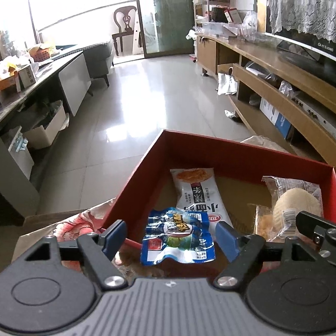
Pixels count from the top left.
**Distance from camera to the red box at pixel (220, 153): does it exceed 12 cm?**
Yes.

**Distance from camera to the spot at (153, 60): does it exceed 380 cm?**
No.

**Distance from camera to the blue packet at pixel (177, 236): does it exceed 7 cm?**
Yes.

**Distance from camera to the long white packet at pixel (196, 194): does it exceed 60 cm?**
No.

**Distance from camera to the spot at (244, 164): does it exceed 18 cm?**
Yes.

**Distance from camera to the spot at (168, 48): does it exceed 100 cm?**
Yes.

